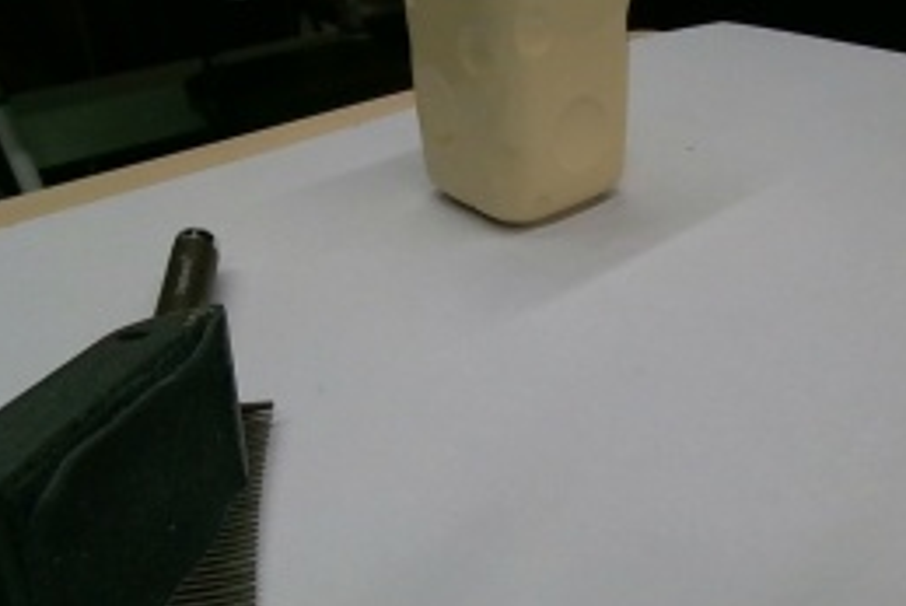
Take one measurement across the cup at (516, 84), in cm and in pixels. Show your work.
Actual size ≈ 9.7 cm
Endpoints: (414, 84), (624, 84)
Size in the image = 624 - 414 = 210 px
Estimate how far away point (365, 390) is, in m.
0.261
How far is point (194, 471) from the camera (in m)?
0.083
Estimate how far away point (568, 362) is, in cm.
27.3
